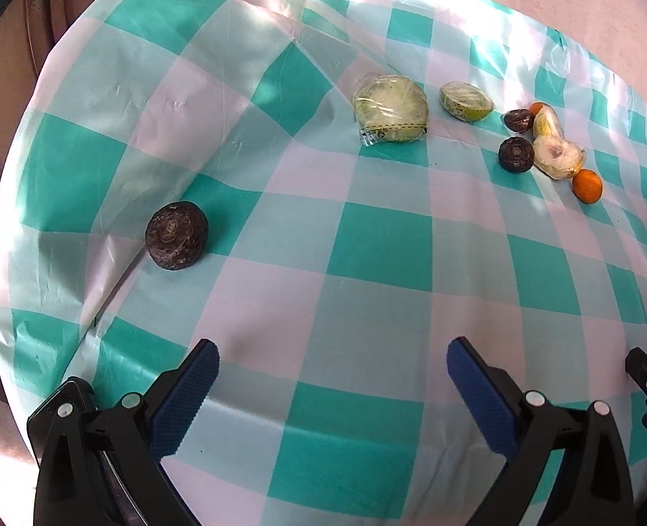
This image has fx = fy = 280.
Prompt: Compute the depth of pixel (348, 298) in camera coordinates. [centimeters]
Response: 13.6 cm

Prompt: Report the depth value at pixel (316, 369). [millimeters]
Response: 116 mm

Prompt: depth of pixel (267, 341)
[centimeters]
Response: 12.4 cm

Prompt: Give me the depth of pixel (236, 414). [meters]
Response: 0.104 m

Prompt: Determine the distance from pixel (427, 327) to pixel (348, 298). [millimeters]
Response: 41 mm

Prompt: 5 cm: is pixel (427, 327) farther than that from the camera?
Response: yep

